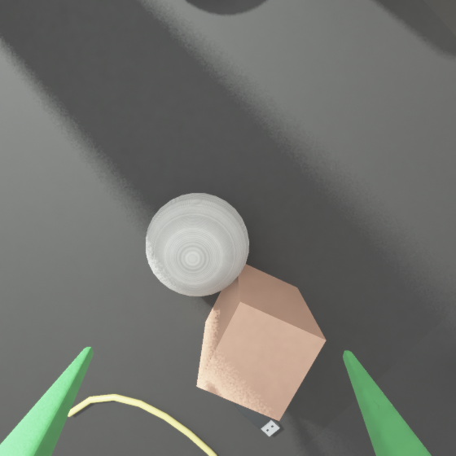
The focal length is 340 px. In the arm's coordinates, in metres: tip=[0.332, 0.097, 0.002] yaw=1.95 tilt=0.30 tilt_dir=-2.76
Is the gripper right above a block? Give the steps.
Block: at (258, 343)
Spot straight below the gripper: (221, 283)
Gap right in the picture ≈ 0.021 m
Gap up in the picture ≈ -0.026 m
Picture right, in the arm's axes = (cos(yaw), sin(yaw)) = (cos(1.95), sin(1.95)) = (-0.370, 0.929)
Picture up, in the arm's axes = (-sin(yaw), cos(yaw)) = (-0.929, -0.370)
Move = gap right * picture right + gap up * picture up = 0.021 * (-0.370, 0.929) + (-0.026) * (-0.929, -0.370) = (0.016, 0.029) m
Target = tip + move = (0.332, 0.097) + (0.016, 0.029) = (0.348, 0.126) m
Distance to move = sqrt(0.016^2 + 0.029^2) = 0.033 m
Lined up (within 0.02 m)? 0.033 >= 0.02, so no
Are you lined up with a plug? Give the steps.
Plug: at (259, 419)
Spot straight below the gripper: (221, 283)
Gap right in the picture ≈ 0.032 m
Gap up in the picture ≈ -0.133 m
Picture right, in the arm's axes = (cos(yaw), sin(yaw)) = (cos(1.95), sin(1.95)) = (-0.370, 0.929)
Picture up, in the arm's axes = (-sin(yaw), cos(yaw)) = (-0.929, -0.370)
Move = gap right * picture right + gap up * picture up = 0.032 * (-0.370, 0.929) + (-0.133) * (-0.929, -0.370) = (0.112, 0.079) m
Target = tip + move = (0.332, 0.097) + (0.112, 0.079) = (0.444, 0.176) m
Distance to move = sqrt(0.112^2 + 0.079^2) = 0.137 m
Lined up (within 0.02 m)? 0.137 >= 0.02, so no
